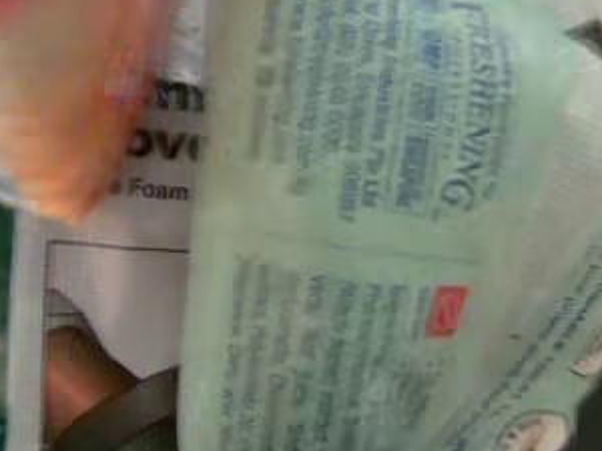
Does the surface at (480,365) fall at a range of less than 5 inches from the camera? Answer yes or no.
yes
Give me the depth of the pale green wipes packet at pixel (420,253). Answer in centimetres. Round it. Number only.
7
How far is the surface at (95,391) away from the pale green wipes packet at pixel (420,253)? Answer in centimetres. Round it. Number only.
5
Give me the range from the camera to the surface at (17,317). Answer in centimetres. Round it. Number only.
9
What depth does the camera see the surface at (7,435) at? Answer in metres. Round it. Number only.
0.09
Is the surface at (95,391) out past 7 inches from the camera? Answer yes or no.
no
